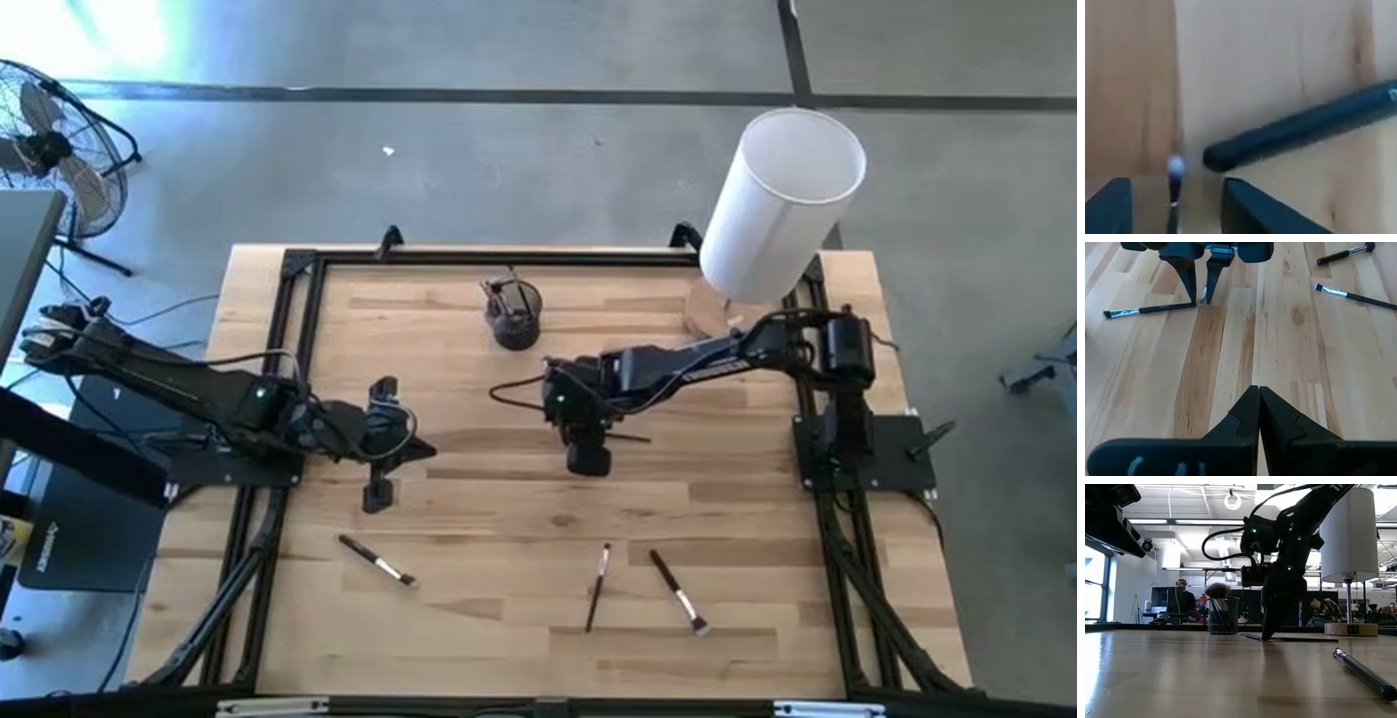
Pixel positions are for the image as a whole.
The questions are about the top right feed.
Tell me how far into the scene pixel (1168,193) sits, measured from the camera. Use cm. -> Roughly 11 centimeters from the viewpoint.
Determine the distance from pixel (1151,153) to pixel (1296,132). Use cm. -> Roughly 3 centimeters in a straight line.
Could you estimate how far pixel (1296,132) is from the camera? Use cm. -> It's 11 centimeters away.
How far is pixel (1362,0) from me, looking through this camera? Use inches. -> It's 5 inches away.
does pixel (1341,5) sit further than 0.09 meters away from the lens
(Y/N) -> Y.
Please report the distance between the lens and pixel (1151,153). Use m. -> About 0.11 meters from the camera.
